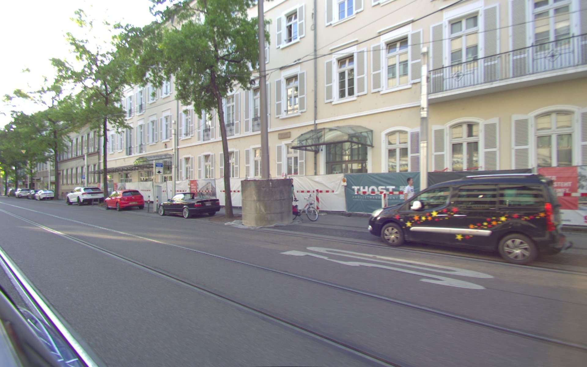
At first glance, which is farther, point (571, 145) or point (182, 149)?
point (182, 149)

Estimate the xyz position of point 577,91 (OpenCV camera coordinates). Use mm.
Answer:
(9192, -2808, 9722)

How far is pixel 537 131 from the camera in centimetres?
1051

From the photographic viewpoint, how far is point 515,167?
423 inches

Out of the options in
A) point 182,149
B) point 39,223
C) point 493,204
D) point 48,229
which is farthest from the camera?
point 182,149

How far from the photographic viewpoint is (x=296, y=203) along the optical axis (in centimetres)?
1372

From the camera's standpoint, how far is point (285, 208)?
40.6 ft

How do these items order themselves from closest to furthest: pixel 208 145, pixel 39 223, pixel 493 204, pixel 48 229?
pixel 493 204 < pixel 48 229 < pixel 39 223 < pixel 208 145

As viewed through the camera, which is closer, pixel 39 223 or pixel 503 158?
pixel 503 158

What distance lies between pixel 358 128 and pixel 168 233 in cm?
970

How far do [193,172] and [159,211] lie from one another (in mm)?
7643

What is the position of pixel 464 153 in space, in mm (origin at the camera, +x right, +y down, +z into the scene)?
(6896, -1108, 11966)

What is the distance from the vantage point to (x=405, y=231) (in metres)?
7.95

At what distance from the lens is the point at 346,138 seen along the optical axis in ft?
42.0

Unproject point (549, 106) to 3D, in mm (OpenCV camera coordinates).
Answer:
(8673, -2466, 10153)

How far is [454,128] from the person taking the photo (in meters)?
12.2

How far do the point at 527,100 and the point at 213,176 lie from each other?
18.7m

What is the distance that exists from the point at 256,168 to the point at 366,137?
8272 millimetres

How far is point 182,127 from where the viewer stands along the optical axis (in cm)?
2614

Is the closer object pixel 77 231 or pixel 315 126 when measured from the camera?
pixel 77 231

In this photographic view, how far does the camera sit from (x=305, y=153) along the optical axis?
56.1ft

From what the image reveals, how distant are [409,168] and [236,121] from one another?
489 inches

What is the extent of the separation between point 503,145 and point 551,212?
6.11 metres
